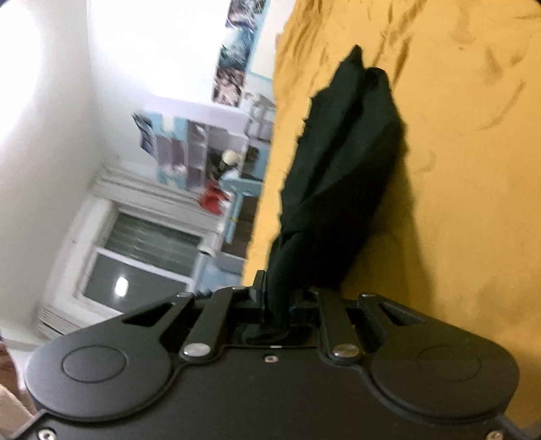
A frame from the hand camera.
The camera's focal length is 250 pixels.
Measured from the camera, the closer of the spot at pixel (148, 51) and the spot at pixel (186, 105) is the spot at pixel (148, 51).
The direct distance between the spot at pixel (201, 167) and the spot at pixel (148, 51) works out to 1.5 metres.
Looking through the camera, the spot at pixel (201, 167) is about 2.8 metres away.
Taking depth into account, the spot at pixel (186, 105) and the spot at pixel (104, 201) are 1.7 metres apart.
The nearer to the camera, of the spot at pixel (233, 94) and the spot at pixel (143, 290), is the spot at pixel (233, 94).
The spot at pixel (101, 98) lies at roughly 2.2 metres from the camera.
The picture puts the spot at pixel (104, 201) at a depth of 2.8 metres.
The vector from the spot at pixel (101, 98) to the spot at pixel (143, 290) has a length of 2.3 metres.
